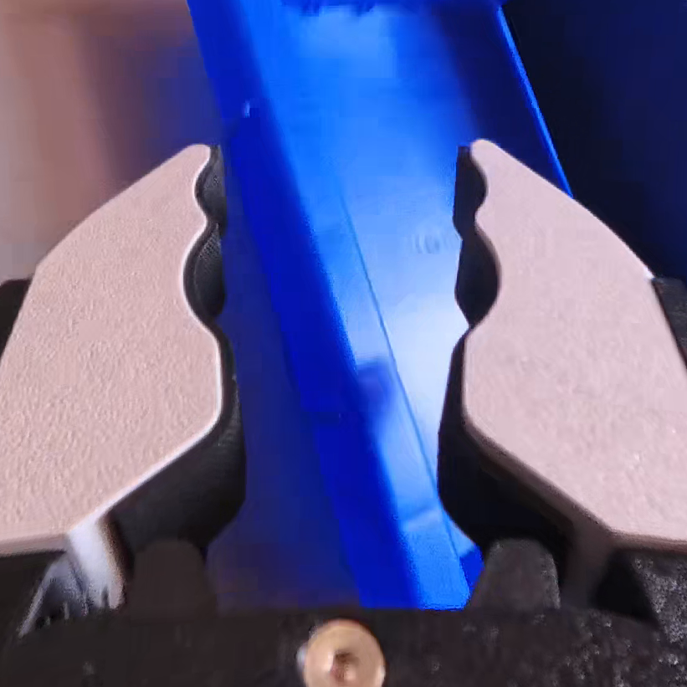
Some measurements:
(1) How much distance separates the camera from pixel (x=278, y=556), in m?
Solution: 0.197 metres
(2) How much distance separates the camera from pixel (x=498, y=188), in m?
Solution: 0.108 metres
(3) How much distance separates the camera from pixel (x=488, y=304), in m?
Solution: 0.097 metres
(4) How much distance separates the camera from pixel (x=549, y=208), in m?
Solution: 0.104 metres
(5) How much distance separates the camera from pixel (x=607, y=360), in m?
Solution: 0.082 metres
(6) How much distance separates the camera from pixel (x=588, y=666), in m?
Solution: 0.056 metres
